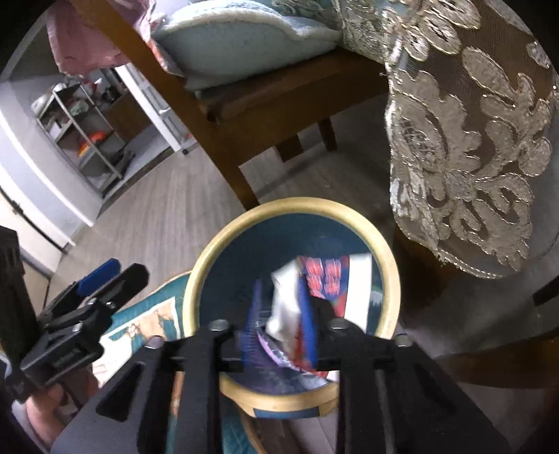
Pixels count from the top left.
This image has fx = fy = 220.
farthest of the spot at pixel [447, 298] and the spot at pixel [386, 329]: The spot at pixel [447, 298].
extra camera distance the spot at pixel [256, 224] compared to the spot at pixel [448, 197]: 0.209 m.
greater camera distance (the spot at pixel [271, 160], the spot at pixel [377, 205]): The spot at pixel [271, 160].
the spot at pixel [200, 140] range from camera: 0.226 m.
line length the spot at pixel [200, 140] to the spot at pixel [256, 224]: 0.141 m.
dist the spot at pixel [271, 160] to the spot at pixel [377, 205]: 0.472 m.
